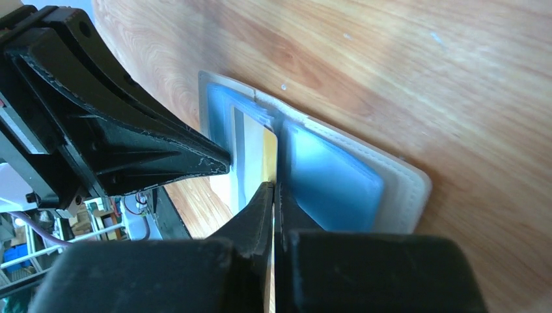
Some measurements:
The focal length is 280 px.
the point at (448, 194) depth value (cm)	9.1
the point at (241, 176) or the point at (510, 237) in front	point at (510, 237)
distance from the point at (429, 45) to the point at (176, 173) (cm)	16.1
